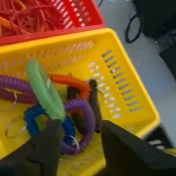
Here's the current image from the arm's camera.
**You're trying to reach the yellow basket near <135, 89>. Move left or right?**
Right

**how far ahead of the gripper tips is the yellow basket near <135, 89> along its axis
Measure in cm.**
8.5 centimetres

